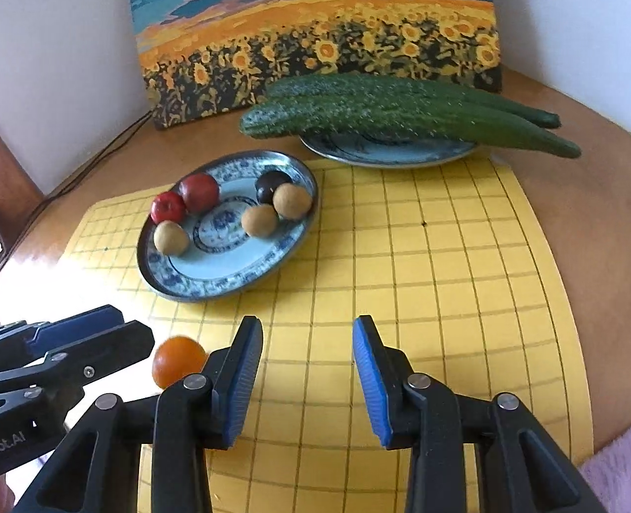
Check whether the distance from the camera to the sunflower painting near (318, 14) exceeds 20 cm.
yes
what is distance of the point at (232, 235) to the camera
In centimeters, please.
21.3
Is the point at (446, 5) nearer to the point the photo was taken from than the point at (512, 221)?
no
